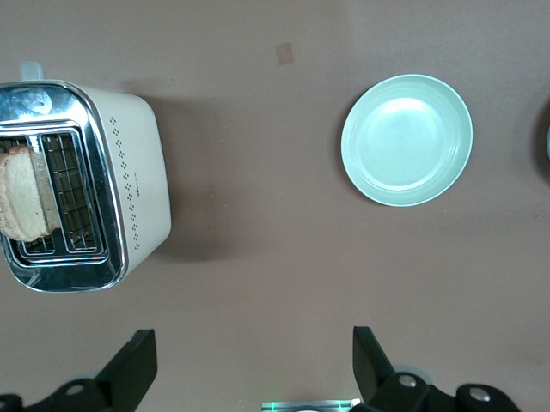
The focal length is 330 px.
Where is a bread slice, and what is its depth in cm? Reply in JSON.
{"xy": [21, 195], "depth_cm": 34.9}
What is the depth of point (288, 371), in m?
0.641
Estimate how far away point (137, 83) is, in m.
0.515
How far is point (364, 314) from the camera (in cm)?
60.5
